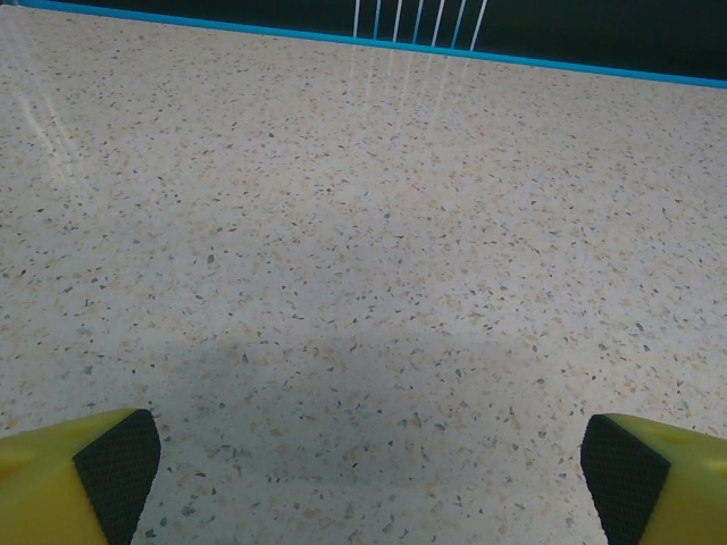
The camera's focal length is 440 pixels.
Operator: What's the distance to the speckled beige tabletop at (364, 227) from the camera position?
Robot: Its depth is about 23.9 centimetres.
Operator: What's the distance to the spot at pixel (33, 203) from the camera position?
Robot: Its depth is about 22.6 centimetres.
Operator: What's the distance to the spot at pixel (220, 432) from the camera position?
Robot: Its depth is about 16.4 centimetres.
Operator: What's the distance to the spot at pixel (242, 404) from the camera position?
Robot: Its depth is about 17.2 centimetres.
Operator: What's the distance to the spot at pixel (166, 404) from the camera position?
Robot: Its depth is about 16.8 centimetres.
